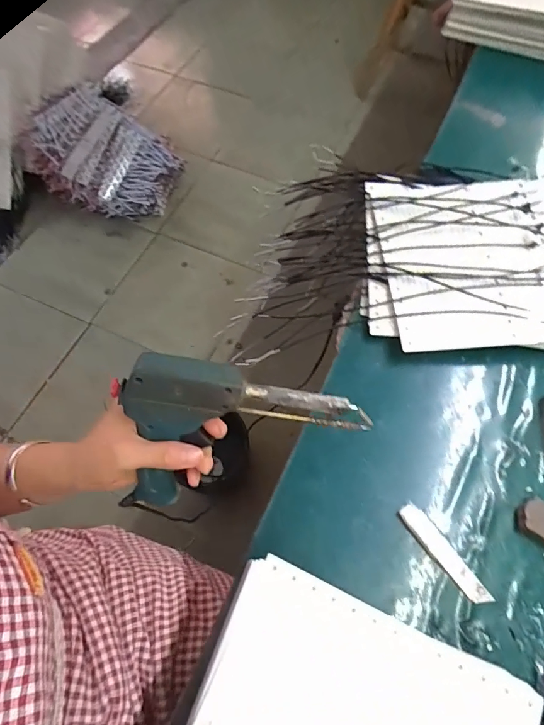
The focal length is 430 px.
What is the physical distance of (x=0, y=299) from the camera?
5.052 feet

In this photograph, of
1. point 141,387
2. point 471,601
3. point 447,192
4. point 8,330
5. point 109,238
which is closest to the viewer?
point 141,387

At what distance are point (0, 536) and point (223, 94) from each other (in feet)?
8.573

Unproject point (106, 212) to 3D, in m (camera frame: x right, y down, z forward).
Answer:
(-0.642, -0.583, 1.654)

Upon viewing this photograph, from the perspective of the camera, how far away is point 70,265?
1.560 m

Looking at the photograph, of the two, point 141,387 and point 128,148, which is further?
point 128,148

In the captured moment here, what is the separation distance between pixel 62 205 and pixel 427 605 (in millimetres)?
1770

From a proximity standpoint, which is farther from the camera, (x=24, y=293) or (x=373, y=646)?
(x=24, y=293)

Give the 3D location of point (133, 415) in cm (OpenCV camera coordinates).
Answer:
(-10.7, 4.1, 32.9)

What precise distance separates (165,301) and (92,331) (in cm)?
26.9

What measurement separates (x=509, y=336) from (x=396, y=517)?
0.239 m

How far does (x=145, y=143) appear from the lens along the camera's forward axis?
5.177 feet

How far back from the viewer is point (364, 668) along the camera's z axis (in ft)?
1.110

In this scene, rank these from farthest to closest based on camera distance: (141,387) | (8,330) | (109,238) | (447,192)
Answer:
(109,238)
(8,330)
(447,192)
(141,387)

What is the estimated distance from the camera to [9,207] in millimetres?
1767

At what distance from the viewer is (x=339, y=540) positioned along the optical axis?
413mm

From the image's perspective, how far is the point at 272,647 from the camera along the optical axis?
13.66 inches

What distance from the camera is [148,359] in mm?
312

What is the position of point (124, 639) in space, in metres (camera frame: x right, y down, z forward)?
(-0.153, 0.288, 0.442)

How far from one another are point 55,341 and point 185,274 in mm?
498

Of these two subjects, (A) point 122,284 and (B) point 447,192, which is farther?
(A) point 122,284

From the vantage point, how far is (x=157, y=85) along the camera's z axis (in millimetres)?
2448

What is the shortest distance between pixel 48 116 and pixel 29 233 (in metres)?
0.427
